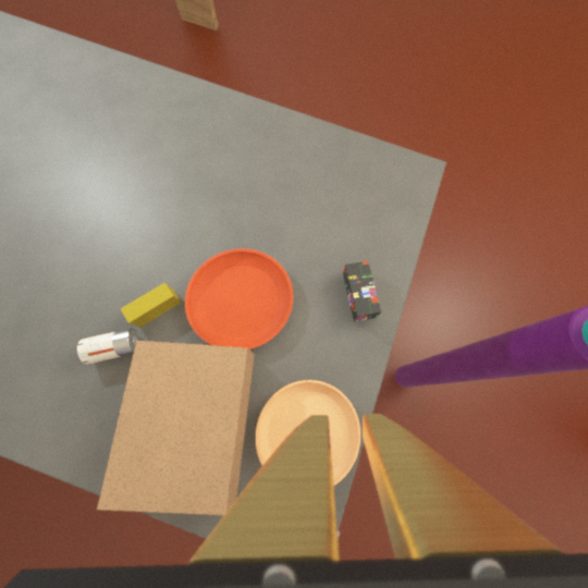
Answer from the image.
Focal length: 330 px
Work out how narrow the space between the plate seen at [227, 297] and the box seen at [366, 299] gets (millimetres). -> 79 mm
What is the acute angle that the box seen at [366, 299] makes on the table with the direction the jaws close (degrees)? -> 80°
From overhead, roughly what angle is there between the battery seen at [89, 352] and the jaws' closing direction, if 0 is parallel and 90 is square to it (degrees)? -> 13°
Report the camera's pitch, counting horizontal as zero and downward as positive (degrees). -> 73°
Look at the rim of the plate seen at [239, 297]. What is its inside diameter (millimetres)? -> 140 mm
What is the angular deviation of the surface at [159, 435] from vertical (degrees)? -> 90°
